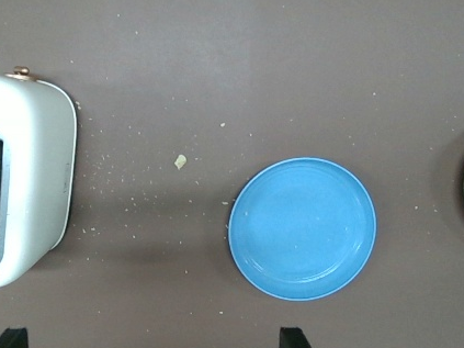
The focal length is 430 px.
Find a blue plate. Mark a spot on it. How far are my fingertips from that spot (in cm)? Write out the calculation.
Where the fingertips would meet: at (155, 336), depth: about 16.4 cm
Blue plate: at (302, 234), depth: about 58.6 cm
Ahead = object depth - fingertip depth = 58.6 - 16.4 = 42.2 cm
Right of the fingertips: about 17.6 cm
Down from the fingertips: about 1.9 cm
Distance = sqrt(ahead^2 + right^2 + down^2) = sqrt(42.2^2 + 17.6^2 + 1.9^2) = 45.8 cm
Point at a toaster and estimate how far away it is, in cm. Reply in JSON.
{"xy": [11, 121], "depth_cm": 41.2}
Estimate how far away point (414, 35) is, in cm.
55.1
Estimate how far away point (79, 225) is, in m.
0.593
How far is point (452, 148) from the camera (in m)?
0.573
